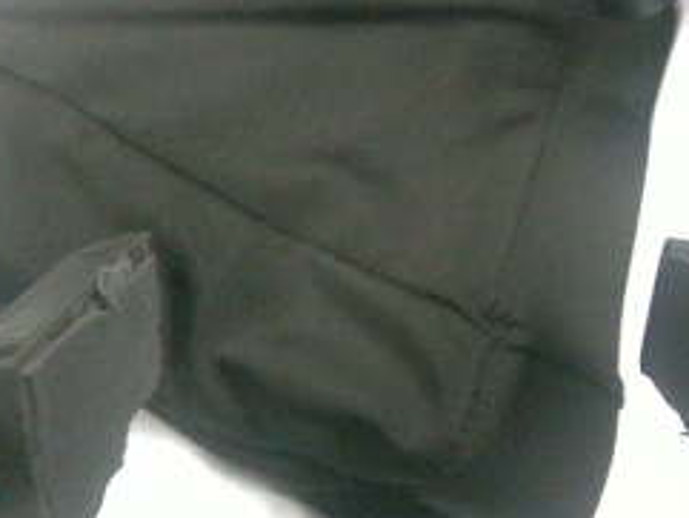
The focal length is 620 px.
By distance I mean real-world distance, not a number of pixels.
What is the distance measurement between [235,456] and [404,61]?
0.116 meters

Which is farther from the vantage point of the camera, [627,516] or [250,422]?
[627,516]

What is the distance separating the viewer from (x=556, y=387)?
0.467 ft

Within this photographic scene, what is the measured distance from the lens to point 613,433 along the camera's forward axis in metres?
0.146

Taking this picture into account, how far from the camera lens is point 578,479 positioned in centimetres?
13.9

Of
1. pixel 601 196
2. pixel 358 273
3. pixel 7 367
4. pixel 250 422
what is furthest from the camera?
pixel 601 196

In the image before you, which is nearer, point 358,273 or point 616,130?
point 358,273

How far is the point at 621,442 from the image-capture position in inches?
5.88

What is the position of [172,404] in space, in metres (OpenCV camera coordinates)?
(-0.031, 0.026, 0.111)

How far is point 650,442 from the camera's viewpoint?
15.2 centimetres

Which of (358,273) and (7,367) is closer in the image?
(7,367)

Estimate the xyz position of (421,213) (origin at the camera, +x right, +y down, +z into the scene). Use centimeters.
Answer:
(1.9, -1.1, 15.4)

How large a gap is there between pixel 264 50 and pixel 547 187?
85 millimetres

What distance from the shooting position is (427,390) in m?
0.125

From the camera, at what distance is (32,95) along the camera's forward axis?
128 millimetres

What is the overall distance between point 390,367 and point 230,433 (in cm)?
3.3

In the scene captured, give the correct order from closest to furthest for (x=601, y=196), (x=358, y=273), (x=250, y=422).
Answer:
(x=250, y=422)
(x=358, y=273)
(x=601, y=196)

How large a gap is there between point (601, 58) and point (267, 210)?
12.8 cm

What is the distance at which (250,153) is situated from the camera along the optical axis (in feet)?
0.475

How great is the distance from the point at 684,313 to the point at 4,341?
3.30 inches

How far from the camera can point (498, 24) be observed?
0.193 metres

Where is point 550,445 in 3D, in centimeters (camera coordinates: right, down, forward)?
(4.5, 4.0, 13.4)
